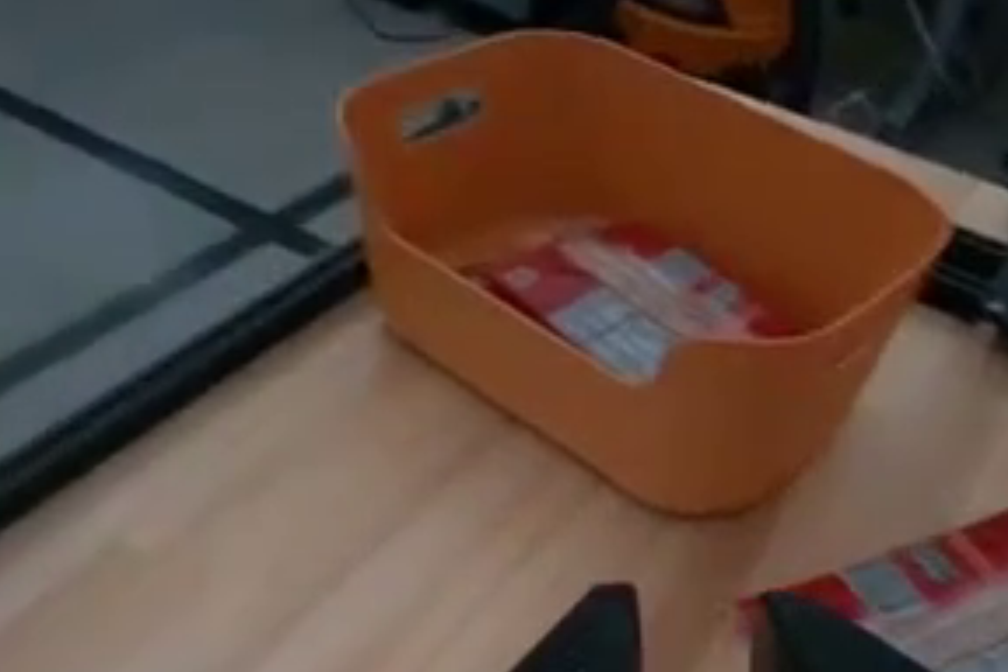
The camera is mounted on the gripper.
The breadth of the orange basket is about 11.1 inches.
